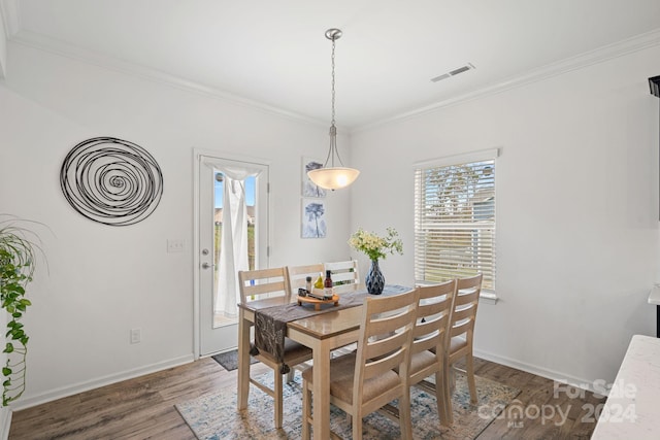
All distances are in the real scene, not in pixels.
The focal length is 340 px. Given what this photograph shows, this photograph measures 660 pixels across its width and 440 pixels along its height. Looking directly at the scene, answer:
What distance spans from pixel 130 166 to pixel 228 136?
3.33 ft

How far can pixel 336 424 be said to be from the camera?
2262 millimetres

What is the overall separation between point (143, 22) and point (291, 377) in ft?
9.44

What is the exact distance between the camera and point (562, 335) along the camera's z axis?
2.85 metres

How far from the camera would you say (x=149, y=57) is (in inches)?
110

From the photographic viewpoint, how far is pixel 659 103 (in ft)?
7.93

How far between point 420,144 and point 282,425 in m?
3.11

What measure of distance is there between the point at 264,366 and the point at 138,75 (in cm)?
286

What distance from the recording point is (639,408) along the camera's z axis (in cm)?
91

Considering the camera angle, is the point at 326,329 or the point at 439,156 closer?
the point at 326,329

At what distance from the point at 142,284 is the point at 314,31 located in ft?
8.28

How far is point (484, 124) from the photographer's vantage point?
3.38 meters

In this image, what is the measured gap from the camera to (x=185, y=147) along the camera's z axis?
3.27 metres

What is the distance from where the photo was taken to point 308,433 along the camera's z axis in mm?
1901

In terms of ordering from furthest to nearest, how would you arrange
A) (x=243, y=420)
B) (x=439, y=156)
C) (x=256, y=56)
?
1. (x=439, y=156)
2. (x=256, y=56)
3. (x=243, y=420)

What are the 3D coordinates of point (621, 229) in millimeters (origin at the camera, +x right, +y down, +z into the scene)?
(2207, 70, 2580)

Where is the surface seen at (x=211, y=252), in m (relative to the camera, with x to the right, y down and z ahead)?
(-1.19, 0.33, 3.44)

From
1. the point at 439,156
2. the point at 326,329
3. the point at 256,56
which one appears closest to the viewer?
the point at 326,329

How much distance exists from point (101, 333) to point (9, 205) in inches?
45.9

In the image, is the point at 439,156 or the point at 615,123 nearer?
the point at 615,123

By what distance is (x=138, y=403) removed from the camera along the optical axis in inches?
99.2

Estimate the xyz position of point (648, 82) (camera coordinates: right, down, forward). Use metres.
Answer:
(2.31, -1.00, 2.47)
